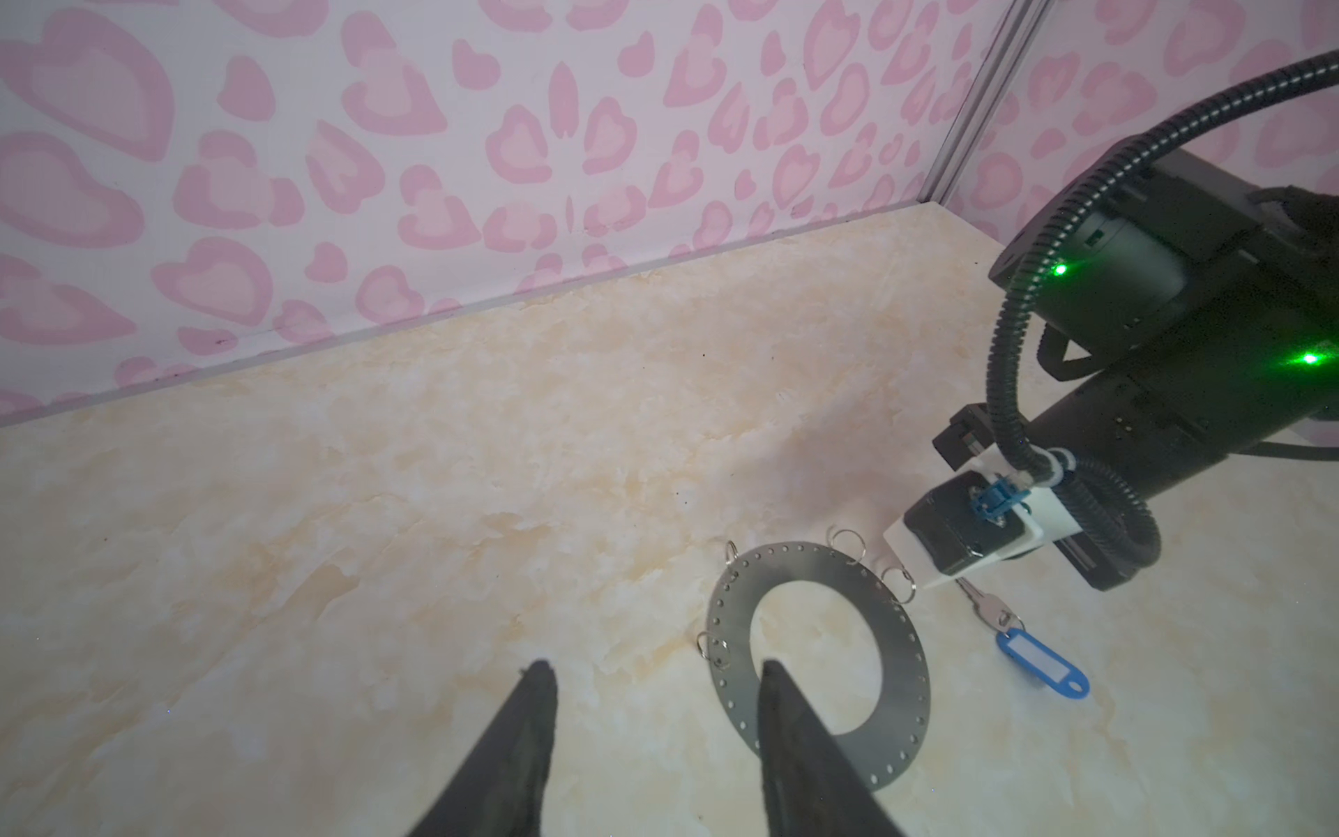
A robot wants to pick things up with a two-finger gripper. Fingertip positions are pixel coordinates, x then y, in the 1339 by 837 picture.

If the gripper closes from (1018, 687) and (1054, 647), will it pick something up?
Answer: Yes

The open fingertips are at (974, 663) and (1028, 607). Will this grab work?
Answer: No

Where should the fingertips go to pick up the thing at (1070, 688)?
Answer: [[1010, 698], [1069, 645]]

